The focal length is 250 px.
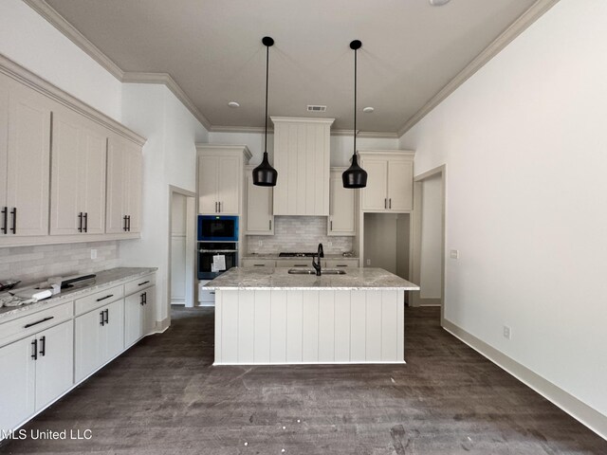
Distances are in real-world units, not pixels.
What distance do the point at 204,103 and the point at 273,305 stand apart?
342 cm

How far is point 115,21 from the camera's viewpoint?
2.43 m

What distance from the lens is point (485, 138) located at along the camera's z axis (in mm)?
2842

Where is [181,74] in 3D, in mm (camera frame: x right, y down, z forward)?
(-1590, -1999, 3281)

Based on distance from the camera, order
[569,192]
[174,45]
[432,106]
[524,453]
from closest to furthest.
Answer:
[524,453] < [569,192] < [174,45] < [432,106]

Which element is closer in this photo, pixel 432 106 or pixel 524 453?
pixel 524 453

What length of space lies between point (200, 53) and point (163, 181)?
1.61 metres

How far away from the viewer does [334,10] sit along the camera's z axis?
2279 millimetres

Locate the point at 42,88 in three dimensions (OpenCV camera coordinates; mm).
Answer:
(-2030, -1080, 1954)

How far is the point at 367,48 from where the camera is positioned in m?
2.79

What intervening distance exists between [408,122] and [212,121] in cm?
367

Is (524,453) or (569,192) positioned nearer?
(524,453)

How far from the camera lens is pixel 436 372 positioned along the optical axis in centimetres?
249

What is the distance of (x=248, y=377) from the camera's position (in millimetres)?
2373

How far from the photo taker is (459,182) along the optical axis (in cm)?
329

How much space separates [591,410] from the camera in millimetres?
1783

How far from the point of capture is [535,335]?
2217 millimetres

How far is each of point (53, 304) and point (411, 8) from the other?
3.87m

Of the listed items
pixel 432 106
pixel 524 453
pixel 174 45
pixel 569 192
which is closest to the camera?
pixel 524 453

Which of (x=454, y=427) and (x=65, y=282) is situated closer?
(x=454, y=427)

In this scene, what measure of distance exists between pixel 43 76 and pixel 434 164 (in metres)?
4.72

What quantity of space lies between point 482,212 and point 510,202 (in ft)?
1.30

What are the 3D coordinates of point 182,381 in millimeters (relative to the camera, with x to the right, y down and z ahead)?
(-1114, 1420, 2316)
